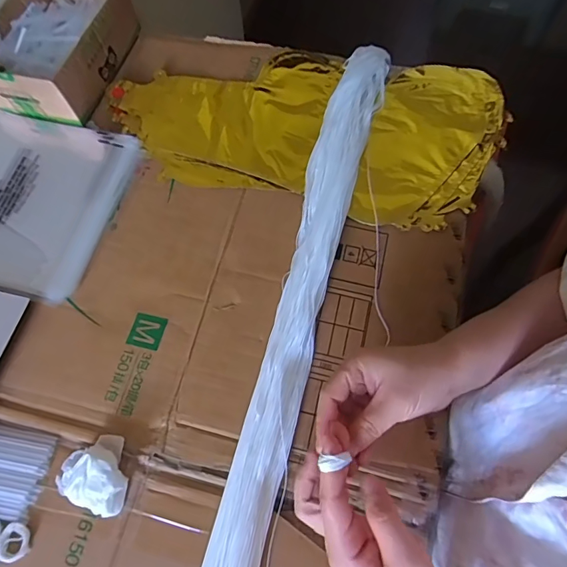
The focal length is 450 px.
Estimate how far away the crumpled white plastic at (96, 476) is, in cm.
37.7
